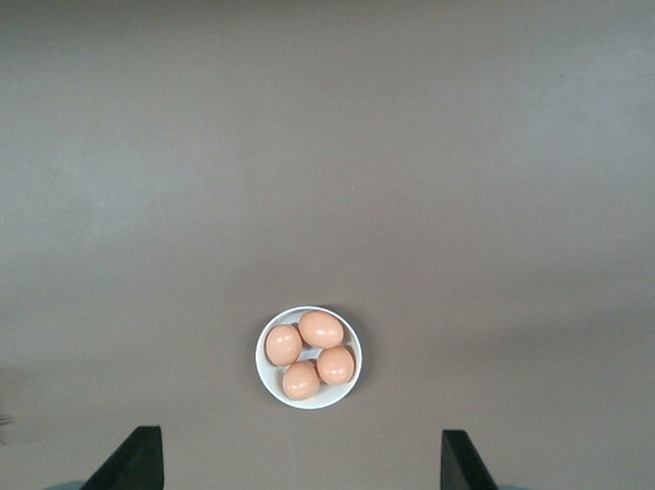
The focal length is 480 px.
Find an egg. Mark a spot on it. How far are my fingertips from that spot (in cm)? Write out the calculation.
Where the fingertips would meet: at (305, 440), depth ≈ 16.4 cm
Egg: at (322, 332), depth ≈ 52.7 cm
Ahead = object depth − fingertip depth = 52.7 − 16.4 = 36.3 cm
Right of the fingertips ≈ -0.5 cm
Down from the fingertips ≈ 1.2 cm
Straight-line distance = √(ahead² + right² + down²) = √(36.3² + (-0.5)² + 1.2²) = 36.3 cm
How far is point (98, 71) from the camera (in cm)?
54.1
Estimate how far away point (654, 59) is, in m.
0.525
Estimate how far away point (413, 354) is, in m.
0.575
